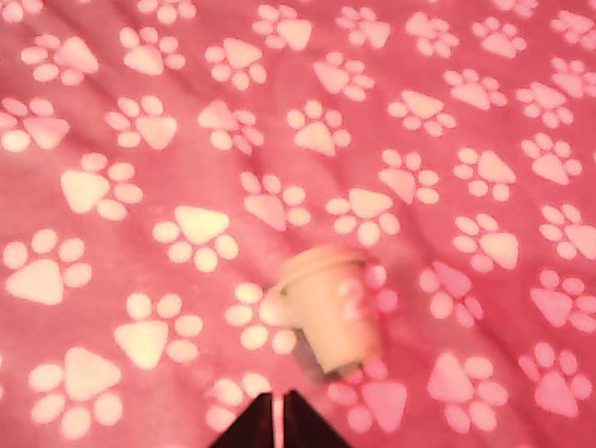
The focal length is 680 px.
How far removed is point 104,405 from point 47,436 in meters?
0.022

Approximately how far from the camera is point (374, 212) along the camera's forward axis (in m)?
0.320

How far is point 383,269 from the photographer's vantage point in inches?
11.92

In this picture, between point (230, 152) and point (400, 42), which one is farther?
point (400, 42)

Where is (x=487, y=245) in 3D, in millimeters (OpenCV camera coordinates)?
(90, 11, 330)

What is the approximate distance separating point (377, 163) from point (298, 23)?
0.103m

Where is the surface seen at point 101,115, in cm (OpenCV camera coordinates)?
(-9.1, -5.0, 31.1)

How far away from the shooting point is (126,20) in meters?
0.351

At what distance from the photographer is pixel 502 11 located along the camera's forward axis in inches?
17.70

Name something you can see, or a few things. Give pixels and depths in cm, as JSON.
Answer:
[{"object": "capsule", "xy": [329, 311], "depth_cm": 25.9}]

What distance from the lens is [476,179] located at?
1.164 feet

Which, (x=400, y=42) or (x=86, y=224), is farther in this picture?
(x=400, y=42)

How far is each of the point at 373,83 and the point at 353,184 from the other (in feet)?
0.251

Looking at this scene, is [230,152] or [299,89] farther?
[299,89]

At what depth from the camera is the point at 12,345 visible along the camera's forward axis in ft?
0.781

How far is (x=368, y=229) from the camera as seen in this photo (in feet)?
1.027

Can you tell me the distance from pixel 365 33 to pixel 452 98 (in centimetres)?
6.3

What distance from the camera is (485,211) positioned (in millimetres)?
344
